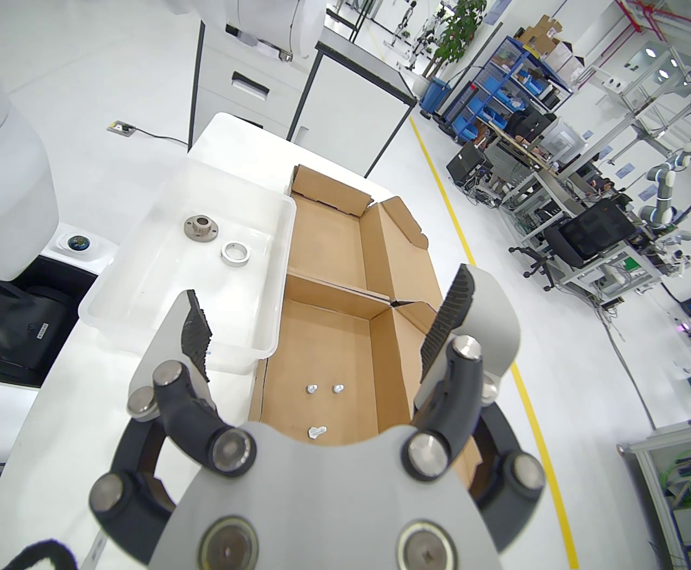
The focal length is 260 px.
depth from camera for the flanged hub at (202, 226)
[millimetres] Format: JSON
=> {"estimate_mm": 439}
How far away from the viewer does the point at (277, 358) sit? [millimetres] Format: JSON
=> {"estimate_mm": 395}
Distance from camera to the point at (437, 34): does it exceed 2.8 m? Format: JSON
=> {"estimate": true}
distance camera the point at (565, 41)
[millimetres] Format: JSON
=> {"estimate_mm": 4014}
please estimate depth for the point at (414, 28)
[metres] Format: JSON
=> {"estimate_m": 5.043}
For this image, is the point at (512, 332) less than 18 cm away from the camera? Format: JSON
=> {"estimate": true}
